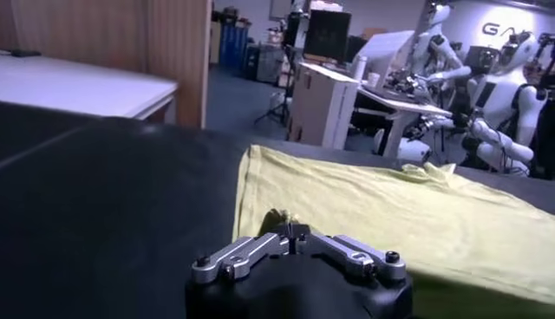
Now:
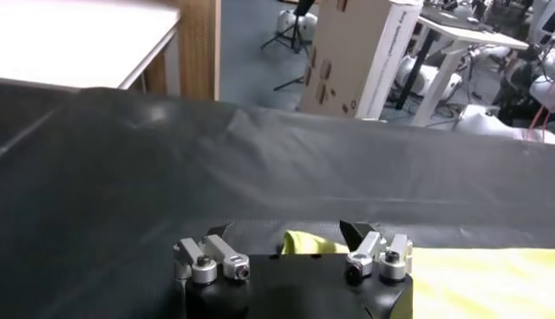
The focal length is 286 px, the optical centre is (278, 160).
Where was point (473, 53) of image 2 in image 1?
[427, 124]
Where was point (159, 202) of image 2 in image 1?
[142, 161]
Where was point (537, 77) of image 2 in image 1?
[480, 143]
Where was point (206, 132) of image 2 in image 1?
[177, 139]
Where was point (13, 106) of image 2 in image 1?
[66, 121]
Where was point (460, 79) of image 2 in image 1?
[428, 148]
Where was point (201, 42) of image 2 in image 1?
[192, 105]
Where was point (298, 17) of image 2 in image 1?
[286, 98]
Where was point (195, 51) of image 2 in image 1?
[187, 112]
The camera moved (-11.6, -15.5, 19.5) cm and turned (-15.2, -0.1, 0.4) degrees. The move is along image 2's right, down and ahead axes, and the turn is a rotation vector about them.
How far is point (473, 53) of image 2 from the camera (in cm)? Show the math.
Same point in image 1: (427, 124)
Lens distortion: small
Without the rotation = (427, 124) rotated by (15.2, 0.1, -0.4) degrees = (438, 41)
Shift in x = 438 − 473 = -35 px
Pixels from centre = 438 − 278 = 160 px
Depth = (focal length × move right − pixels from centre × move ahead) / shift = (286 × (-11.6) − 160 × 19.5) / (-35) = (-3317.6 − 3120) / (-35) = -6437.6 / (-35) = 183.9 cm
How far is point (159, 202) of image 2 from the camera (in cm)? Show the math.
Same point in image 1: (142, 161)
Lens distortion: small
Without the rotation = (142, 161) rotated by (15.2, 0.1, -0.4) degrees = (138, 84)
Shift in y = 84 − 202 = -118 px
Pixels from centre = 84 − 160 = -76 px
Depth = (focal length × move down − pixels from centre × move ahead) / shift = (286 × (-15.5) − (-76) × 19.5) / (-118) = (-4433 − (-1482)) / (-118) = -2951 / (-118) = 25.0 cm
